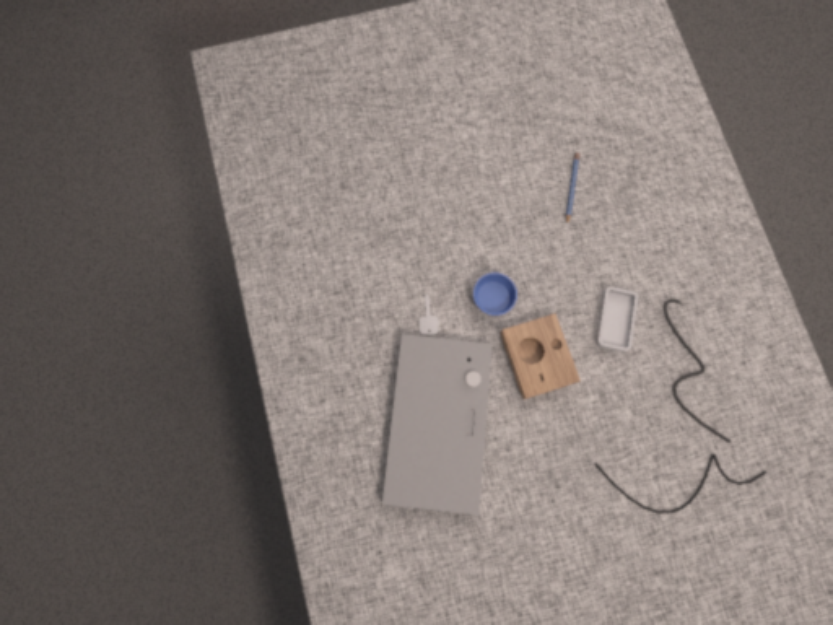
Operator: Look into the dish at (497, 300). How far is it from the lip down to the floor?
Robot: 17 mm
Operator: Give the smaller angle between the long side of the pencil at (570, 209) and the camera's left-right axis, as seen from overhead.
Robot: 79°
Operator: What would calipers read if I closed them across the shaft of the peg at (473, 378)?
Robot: 19 mm
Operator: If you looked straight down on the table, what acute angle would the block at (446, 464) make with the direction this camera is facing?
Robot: 3°
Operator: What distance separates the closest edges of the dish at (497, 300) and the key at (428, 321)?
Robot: 54 mm
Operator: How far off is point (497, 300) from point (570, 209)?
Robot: 167 mm
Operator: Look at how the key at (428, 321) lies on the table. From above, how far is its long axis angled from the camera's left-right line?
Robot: 88°
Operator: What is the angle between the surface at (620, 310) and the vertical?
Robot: 89°
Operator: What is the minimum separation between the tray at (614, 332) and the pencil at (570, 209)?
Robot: 102 mm
